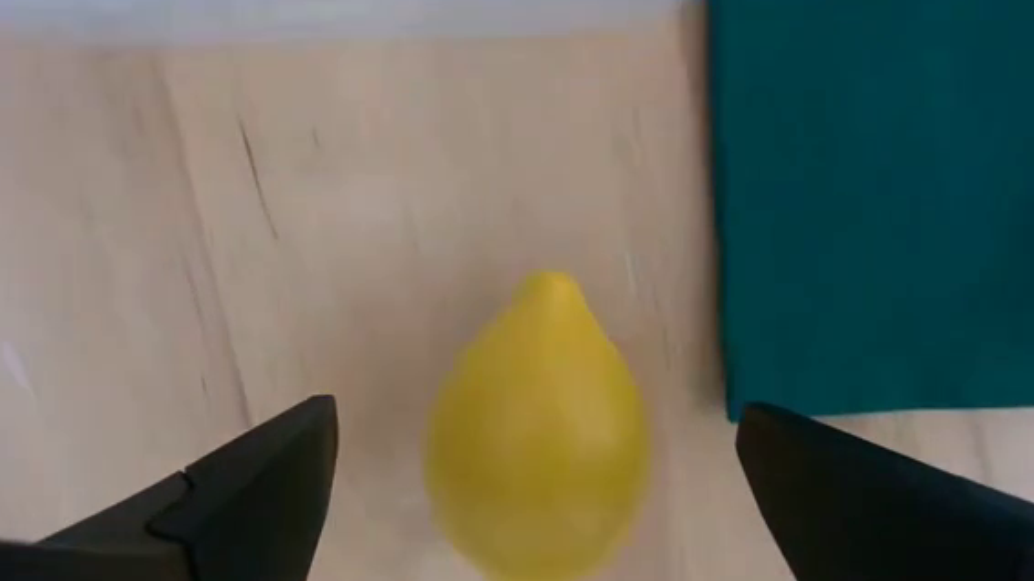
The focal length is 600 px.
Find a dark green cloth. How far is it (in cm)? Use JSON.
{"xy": [890, 90], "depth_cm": 12.7}
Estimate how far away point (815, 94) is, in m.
0.127
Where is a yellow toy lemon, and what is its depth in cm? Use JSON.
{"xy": [538, 450], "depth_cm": 10.3}
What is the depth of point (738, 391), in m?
0.134
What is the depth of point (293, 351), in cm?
13.6
